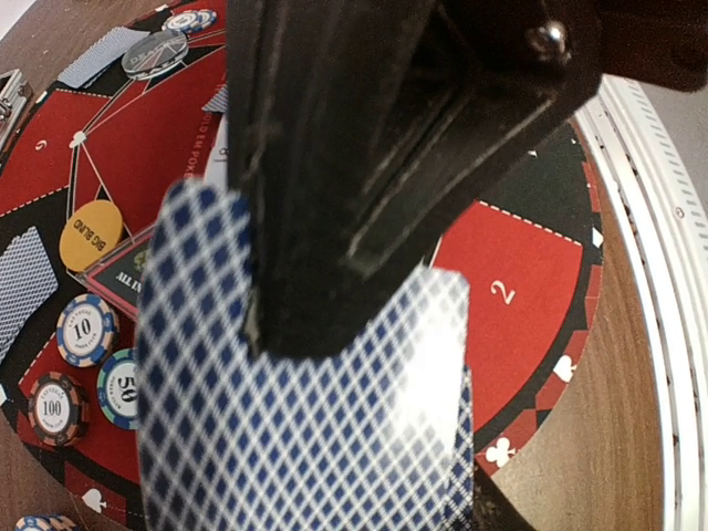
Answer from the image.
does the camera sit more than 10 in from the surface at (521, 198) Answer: No
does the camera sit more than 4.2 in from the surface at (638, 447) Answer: Yes
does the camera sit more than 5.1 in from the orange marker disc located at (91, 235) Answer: Yes
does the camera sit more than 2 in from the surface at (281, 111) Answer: No
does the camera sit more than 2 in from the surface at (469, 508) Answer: Yes
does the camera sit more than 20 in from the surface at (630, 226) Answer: No
